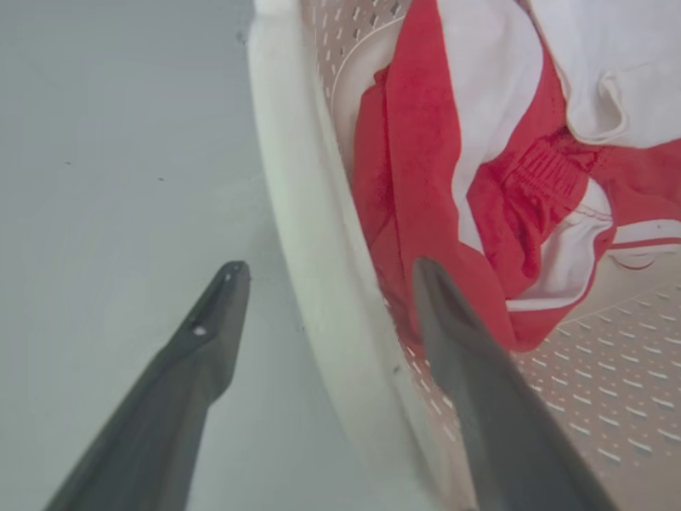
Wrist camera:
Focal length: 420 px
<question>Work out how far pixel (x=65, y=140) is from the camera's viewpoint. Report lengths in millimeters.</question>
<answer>About 239 millimeters from the camera.</answer>
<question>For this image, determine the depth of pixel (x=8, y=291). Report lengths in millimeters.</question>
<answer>I'd say 251 millimeters.</answer>
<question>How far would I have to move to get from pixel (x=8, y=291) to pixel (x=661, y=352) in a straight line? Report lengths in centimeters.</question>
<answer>Estimated: 37.1 centimeters.</answer>
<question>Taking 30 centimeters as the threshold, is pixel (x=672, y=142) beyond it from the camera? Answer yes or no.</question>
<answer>no</answer>
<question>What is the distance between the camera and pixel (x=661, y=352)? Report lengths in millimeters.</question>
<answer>I'd estimate 209 millimeters.</answer>
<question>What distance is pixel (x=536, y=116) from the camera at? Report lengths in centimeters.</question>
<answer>About 17.9 centimeters.</answer>
